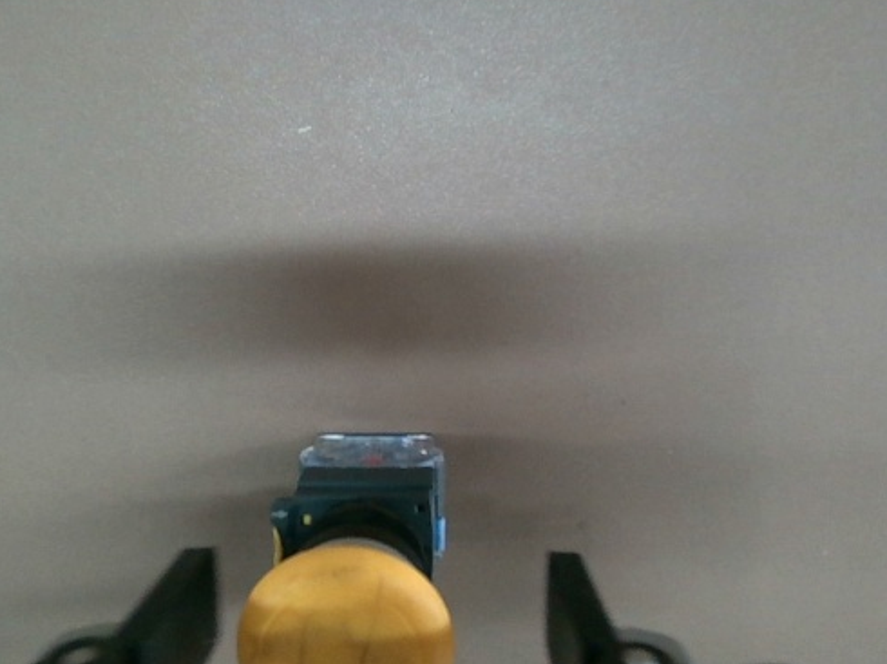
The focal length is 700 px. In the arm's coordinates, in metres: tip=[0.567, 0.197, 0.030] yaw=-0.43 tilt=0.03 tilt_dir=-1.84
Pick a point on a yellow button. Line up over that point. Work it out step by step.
Yellow button: pixel (352, 626)
Where the gripper would land: (387, 581)
Error right in the image ≈ -0.003 m
Error up in the image ≈ 0.014 m, after correcting for the viewing angle (in raw pixels, the point is below the landing spot)
Image right, in the arm's axes = (cos(yaw), sin(yaw)) = (cos(-0.43), sin(-0.43)) = (0.909, -0.417)
Image up, in the arm's axes = (-sin(yaw), cos(yaw)) = (0.417, 0.909)
Move = error right × image right + error up × image up = -0.003 × (0.909, -0.417) + 0.014 × (0.417, 0.909) = (0.003, 0.014) m
Target = tip + move = (0.567, 0.197) + (0.003, 0.014) = (0.570, 0.211) m
Distance to move = √(0.003² + 0.014²) = 0.014 m
Lined up already (within 0.02 m)? 0.014 < 0.02, so yes
